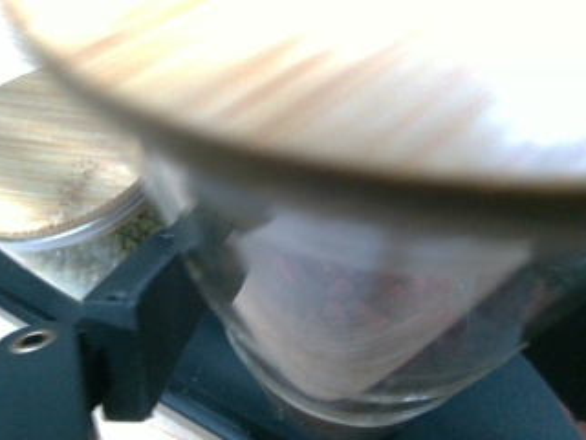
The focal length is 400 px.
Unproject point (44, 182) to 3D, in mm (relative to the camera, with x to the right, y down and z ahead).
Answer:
(-65, -10, 108)

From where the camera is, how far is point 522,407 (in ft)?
0.481

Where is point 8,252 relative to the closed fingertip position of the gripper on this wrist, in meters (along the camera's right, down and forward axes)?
(-0.095, 0.003, 0.004)

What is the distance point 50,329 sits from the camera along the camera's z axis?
65mm

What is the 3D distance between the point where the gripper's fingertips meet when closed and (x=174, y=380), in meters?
0.097

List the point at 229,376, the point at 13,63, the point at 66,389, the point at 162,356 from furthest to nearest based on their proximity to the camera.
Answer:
1. the point at 13,63
2. the point at 229,376
3. the point at 162,356
4. the point at 66,389

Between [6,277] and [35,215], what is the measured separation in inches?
4.59

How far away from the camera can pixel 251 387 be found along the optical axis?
0.157 metres

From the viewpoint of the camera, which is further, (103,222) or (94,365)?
(103,222)

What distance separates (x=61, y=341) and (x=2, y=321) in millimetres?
169

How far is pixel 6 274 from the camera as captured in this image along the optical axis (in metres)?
0.193

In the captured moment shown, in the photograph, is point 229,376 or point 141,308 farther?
point 229,376

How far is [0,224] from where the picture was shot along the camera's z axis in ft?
0.334

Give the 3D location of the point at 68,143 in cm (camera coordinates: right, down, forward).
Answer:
(-6.3, -2.1, 11.5)

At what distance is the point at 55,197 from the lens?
0.105 metres

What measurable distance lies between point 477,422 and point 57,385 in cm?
14.6

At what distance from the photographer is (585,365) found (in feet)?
0.221

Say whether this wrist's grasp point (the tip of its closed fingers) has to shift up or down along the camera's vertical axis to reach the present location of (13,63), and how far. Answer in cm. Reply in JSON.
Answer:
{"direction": "up", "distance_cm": 12.2}

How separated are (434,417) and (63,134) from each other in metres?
0.156

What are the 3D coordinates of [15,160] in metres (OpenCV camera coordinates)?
(-0.076, -0.016, 0.113)

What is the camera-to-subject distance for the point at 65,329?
0.213 feet

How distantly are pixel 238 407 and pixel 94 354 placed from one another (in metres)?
0.102

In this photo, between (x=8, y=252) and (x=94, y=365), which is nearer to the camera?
(x=94, y=365)

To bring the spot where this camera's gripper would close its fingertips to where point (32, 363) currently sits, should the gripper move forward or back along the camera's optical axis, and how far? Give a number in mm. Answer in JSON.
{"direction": "back", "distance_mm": 54}

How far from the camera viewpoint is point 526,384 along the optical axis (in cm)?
15.1

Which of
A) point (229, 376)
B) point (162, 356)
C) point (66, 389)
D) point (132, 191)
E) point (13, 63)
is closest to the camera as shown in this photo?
point (66, 389)
